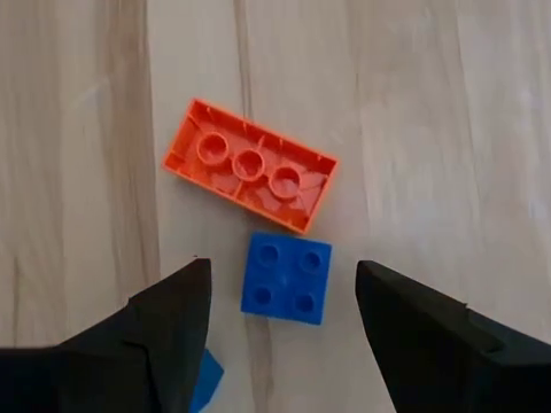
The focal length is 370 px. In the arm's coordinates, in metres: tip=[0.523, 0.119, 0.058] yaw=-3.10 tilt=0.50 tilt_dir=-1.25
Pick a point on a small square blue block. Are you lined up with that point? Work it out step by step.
Small square blue block: pixel (286, 277)
Spot straight below the gripper: (297, 267)
Error right in the image: about -0.004 m
Error up in the image: about -0.003 m
Image right, in the arm's axes = (cos(yaw), sin(yaw)) = (cos(-3.10), sin(-3.10)) = (-0.999, -0.042)
Image up, in the arm's axes = (-sin(yaw), cos(yaw)) = (0.042, -0.999)
Move = error right * image right + error up * image up = -0.004 * (-0.999, -0.042) + (-0.003) * (0.042, -0.999) = (0.004, 0.003) m
Target = tip + move = (0.523, 0.119) + (0.004, 0.003) = (0.527, 0.122) m
Distance to move = sqrt(0.004^2 + 0.003^2) = 0.005 m
Lined up (within 0.02 m)? 0.005 < 0.02, so yes
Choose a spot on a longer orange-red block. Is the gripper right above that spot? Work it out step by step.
Longer orange-red block: pixel (249, 164)
Spot straight below the gripper: (297, 267)
Error right in the image: about -0.018 m
Error up in the image: about 0.042 m
Image right, in the arm's axes = (cos(yaw), sin(yaw)) = (cos(-3.10), sin(-3.10)) = (-0.999, -0.042)
Image up, in the arm's axes = (-sin(yaw), cos(yaw)) = (0.042, -0.999)
Move = error right * image right + error up * image up = -0.018 * (-0.999, -0.042) + 0.042 * (0.042, -0.999) = (0.020, -0.041) m
Target = tip + move = (0.523, 0.119) + (0.020, -0.041) = (0.543, 0.078) m
Distance to move = sqrt(0.020^2 + (-0.041)^2) = 0.046 m
Lined up (within 0.02 m)? 0.046 >= 0.02, so no
